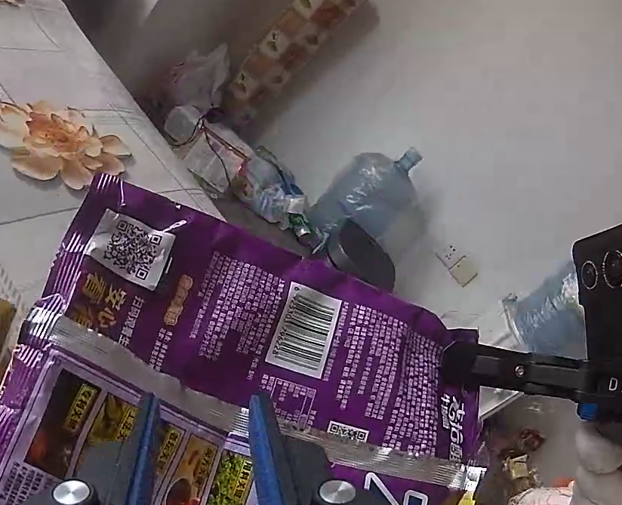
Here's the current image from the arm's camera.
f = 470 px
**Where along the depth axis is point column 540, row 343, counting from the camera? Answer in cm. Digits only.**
148

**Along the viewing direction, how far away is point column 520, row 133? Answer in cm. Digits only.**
154

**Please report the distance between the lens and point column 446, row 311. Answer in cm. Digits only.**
182

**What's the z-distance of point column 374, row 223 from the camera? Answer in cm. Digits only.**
158

